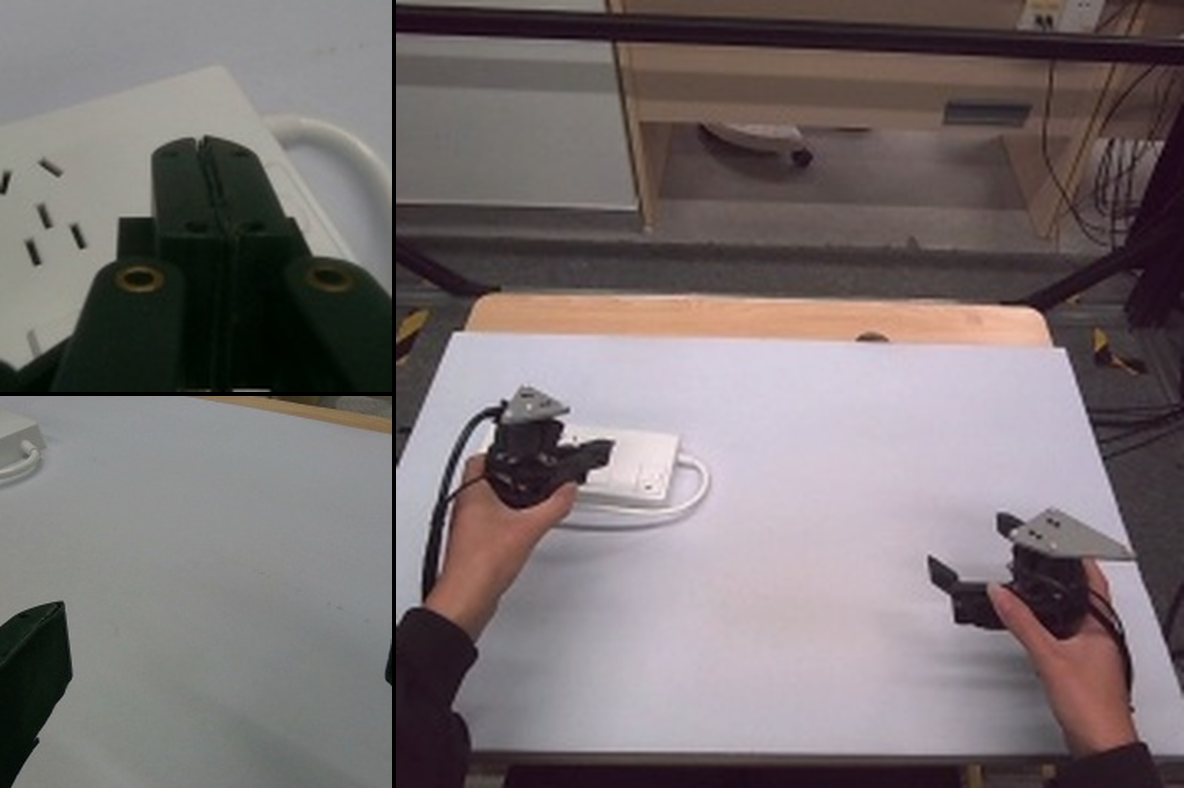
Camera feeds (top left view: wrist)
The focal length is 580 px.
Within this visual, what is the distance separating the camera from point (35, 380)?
0.064 meters

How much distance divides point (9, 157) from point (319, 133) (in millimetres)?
108

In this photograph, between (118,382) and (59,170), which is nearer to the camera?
(118,382)

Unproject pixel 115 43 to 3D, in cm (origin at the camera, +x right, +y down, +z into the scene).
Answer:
(-3.3, -6.1, 22.6)

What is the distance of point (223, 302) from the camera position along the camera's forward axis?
0.268ft

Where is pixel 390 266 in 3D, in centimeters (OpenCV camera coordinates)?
(6.3, 2.3, 19.7)

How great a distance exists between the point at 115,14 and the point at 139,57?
25 mm

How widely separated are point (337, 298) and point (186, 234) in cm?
2.1

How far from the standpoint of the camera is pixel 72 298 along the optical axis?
0.146 meters

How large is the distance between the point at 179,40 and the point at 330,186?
8.4 cm

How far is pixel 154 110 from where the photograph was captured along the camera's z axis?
0.596ft

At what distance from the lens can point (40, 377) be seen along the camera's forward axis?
6.5cm

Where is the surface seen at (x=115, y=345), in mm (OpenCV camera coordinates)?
(-9, 16, 61)

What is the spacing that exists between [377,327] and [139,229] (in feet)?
0.126

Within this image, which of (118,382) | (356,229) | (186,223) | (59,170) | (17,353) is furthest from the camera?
(356,229)

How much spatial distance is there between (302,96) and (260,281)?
16.0 cm

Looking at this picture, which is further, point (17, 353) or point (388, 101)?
point (388, 101)

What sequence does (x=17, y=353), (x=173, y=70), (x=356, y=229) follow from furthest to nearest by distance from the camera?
(x=173, y=70), (x=356, y=229), (x=17, y=353)

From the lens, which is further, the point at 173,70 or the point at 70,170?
the point at 173,70

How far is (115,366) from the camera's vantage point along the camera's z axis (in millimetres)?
59

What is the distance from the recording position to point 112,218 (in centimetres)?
15.9

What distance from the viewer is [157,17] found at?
23.7 cm

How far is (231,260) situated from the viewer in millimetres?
80
